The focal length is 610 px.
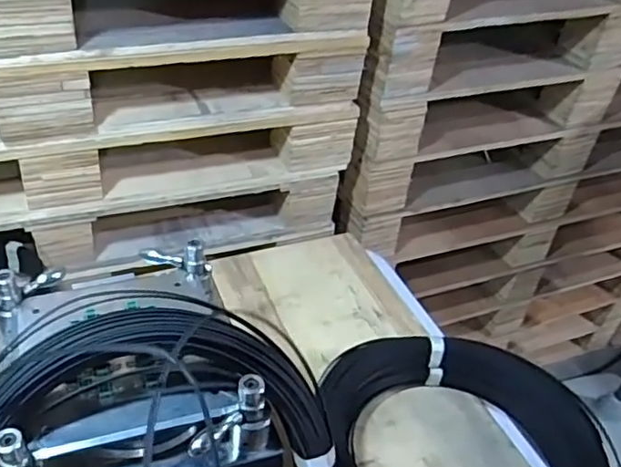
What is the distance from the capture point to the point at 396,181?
1237 millimetres

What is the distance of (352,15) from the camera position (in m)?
1.000

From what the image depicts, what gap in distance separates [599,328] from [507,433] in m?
1.372

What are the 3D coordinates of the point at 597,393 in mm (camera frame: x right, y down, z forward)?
(789, 457, 1830)

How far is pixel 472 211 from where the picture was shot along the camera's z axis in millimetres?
1431

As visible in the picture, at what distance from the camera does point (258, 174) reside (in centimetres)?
110.5

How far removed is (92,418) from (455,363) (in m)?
0.528

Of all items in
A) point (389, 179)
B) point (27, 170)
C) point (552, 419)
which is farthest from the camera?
point (389, 179)

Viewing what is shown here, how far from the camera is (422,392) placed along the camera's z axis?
847 millimetres

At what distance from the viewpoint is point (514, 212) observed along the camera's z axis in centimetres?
150.0

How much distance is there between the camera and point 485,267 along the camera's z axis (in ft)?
5.145

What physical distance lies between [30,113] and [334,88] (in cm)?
50.1

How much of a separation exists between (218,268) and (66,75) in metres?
0.379

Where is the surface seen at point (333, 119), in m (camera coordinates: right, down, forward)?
(0.030, -0.192, 1.074)

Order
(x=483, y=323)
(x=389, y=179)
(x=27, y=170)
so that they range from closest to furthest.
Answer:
1. (x=27, y=170)
2. (x=389, y=179)
3. (x=483, y=323)

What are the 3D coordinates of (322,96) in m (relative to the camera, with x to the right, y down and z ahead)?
(0.011, -0.231, 1.064)

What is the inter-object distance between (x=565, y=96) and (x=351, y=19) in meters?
0.559

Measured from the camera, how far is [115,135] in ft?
2.973

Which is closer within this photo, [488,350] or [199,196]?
[488,350]

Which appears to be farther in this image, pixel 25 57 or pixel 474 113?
pixel 474 113

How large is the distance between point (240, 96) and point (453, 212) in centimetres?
58.5

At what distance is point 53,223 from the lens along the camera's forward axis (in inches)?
37.54

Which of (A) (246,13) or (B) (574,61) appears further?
(B) (574,61)
